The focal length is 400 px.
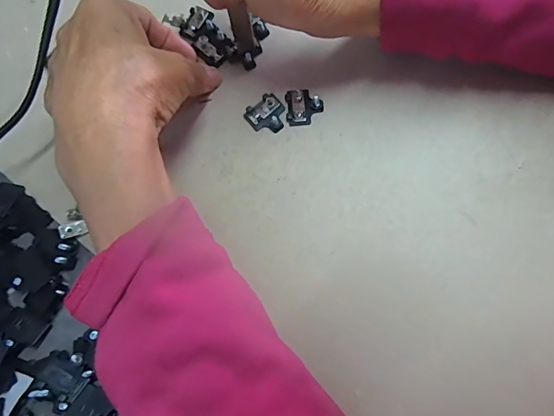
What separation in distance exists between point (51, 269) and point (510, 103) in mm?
303

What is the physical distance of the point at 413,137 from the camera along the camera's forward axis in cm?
25.7

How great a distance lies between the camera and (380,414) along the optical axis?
21.5 cm

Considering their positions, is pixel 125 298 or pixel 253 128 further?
pixel 253 128

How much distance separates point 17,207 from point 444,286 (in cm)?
26.7

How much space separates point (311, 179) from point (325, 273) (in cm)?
6.0

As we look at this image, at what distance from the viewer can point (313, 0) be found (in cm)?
20.6

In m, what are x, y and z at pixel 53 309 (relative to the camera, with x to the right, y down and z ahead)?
(-0.132, 0.061, 0.255)

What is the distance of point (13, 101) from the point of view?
0.967 feet

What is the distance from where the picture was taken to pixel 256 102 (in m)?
0.27

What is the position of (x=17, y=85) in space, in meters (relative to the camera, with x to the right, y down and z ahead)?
(-0.174, -0.083, 0.298)

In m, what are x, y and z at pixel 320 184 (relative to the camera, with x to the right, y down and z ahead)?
(0.029, -0.015, 0.256)

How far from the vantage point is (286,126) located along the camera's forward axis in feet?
0.88

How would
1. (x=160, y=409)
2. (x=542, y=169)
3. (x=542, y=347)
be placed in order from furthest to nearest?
(x=542, y=169) > (x=542, y=347) > (x=160, y=409)

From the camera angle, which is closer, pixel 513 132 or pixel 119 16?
pixel 119 16

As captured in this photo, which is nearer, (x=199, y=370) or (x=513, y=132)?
(x=199, y=370)

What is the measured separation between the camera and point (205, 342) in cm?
16.3

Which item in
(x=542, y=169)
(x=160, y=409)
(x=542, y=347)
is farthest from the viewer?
(x=542, y=169)

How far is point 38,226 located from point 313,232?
0.17 m

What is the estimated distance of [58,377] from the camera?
0.23m

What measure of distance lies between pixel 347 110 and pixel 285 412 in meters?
0.18

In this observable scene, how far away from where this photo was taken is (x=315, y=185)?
0.842 ft

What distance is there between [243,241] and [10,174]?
15.9cm
